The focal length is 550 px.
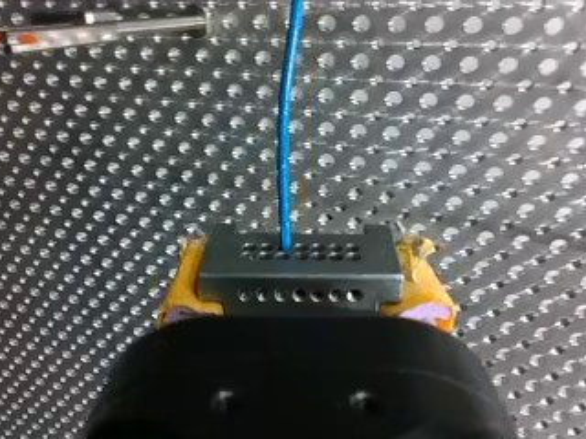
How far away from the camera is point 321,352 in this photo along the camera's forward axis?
82mm

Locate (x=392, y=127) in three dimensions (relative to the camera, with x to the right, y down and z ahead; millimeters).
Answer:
(59, -55, 326)

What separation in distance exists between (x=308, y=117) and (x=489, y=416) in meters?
0.282

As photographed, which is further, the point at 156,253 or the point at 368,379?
the point at 156,253

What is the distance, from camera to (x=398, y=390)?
0.247ft

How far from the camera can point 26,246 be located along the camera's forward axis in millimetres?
462

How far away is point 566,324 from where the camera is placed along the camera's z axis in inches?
13.24

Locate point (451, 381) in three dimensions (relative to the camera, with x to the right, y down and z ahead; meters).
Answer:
(0.023, 0.023, 0.078)

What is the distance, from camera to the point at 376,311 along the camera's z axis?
12.1 cm

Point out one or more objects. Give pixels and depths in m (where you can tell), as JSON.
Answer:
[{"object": "grey connector", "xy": [295, 269], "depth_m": 0.117}, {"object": "blue cable", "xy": [284, 119]}]

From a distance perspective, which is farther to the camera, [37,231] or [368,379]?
[37,231]

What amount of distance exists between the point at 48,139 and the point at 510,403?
37.9 cm

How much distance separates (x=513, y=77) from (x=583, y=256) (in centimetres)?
11.3

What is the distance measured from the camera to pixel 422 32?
30.2cm

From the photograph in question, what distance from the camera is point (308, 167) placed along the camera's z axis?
0.353 metres

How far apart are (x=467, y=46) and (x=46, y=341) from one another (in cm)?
42.7

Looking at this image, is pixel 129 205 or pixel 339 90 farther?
pixel 129 205

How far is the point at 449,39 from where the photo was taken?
29.9cm
